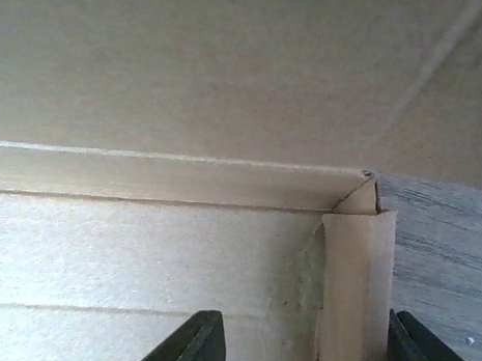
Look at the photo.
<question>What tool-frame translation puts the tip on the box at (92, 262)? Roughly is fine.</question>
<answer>Left 6 centimetres, then up 0 centimetres, then forward 3 centimetres.</answer>
